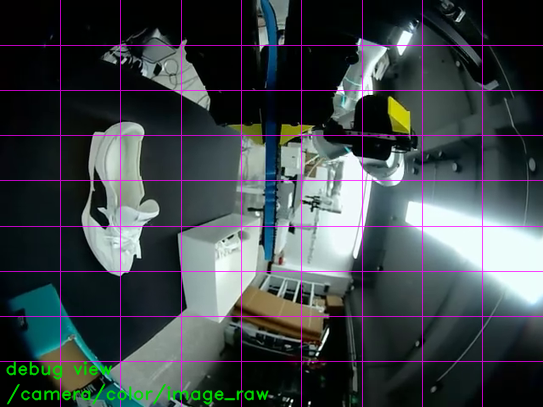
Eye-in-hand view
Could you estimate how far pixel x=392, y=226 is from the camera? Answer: Approximately 4.02 m
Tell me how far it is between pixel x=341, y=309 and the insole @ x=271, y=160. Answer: Approximately 5.37 m
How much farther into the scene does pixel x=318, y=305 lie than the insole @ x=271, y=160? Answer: Approximately 4.09 m
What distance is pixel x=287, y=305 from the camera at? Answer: Approximately 3.43 m
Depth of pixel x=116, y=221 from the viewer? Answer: Approximately 0.20 m
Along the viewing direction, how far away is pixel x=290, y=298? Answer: Approximately 4.76 m
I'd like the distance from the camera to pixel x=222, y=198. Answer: Approximately 0.73 m
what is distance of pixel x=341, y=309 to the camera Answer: Approximately 4.16 m
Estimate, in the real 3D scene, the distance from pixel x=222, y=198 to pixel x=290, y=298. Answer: Approximately 4.91 m
